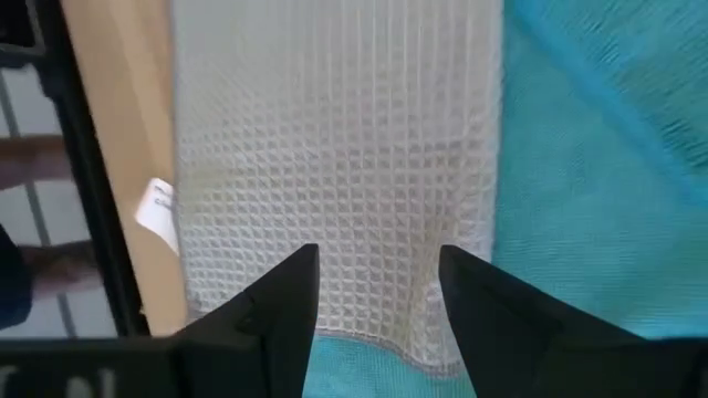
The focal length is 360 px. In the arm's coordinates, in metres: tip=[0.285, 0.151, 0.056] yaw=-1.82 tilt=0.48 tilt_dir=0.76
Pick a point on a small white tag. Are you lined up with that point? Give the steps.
Small white tag: pixel (153, 215)
Where the gripper would land: (429, 226)
Gap right in the picture ≈ -0.179 m
Gap up in the picture ≈ -0.006 m, after correcting for the viewing angle (in raw pixels, the point is above the landing spot)
Picture right, in the arm's axes = (cos(yaw), sin(yaw)) = (cos(-1.82), sin(-1.82)) = (-0.247, -0.969)
Picture up, in the arm's axes = (-sin(yaw), cos(yaw)) = (0.969, -0.247)
Move = gap right × picture right + gap up × picture up = -0.179 × (-0.247, -0.969) + (-0.006) × (0.969, -0.247) = (0.038, 0.175) m
Target = tip + move = (0.285, 0.151) + (0.038, 0.175) = (0.323, 0.326) m
Distance to move = √(0.038² + 0.175²) = 0.179 m
Lined up (within 0.02 m)? 0.179 ≥ 0.02, so no
